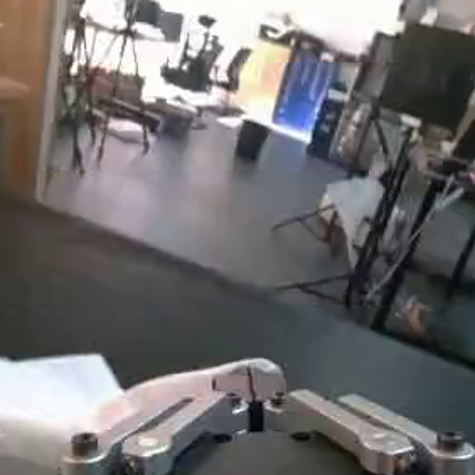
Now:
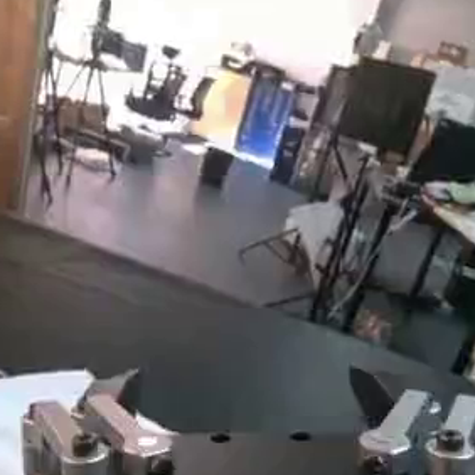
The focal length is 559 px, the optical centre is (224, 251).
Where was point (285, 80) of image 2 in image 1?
[325, 50]
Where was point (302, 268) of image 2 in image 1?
[338, 247]
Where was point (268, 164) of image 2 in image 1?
[306, 138]
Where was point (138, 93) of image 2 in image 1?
[174, 64]
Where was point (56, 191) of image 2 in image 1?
[88, 162]
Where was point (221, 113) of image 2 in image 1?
[257, 84]
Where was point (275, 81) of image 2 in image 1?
[315, 52]
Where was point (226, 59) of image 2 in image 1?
[264, 29]
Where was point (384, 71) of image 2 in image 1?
[433, 38]
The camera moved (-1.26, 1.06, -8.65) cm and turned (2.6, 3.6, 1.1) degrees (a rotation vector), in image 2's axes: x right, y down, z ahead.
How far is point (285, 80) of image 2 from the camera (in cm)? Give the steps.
Match in image 1: (325, 50)
Lens distortion: small
Corrected for the turn = (325, 50) rotated by (-2.6, -3.6, -1.1) degrees = (284, 78)
Parallax in y = 78 - 80 = -2 px, too small to triangulate
Depth by eye ≈ 635.7 cm
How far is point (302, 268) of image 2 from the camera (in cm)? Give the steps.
Match in image 1: (338, 247)
Lens distortion: small
Corrected for the turn = (338, 247) rotated by (-2.6, -3.6, -1.1) degrees = (302, 270)
Parallax in y = 270 - 268 = 2 px, too small to triangulate
Depth by eye ≈ 360.3 cm
